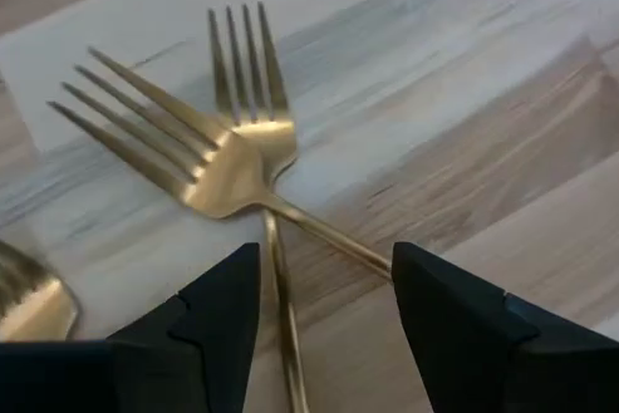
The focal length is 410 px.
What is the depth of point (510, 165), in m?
0.136
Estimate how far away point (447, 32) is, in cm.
14.1
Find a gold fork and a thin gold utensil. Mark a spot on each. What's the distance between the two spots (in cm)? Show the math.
Gold fork: pixel (268, 129), depth ≈ 13.4 cm
Thin gold utensil: pixel (209, 170), depth ≈ 13.1 cm
Offset in the image plane ≈ 2.3 cm
Depth offset = 13.4 − 13.1 = 0.3 cm
Straight-line distance = √(offset in the image plane² + depth offset²) = √(2.3² + 0.3²) = 2.3 cm
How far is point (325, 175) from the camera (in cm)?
13.4
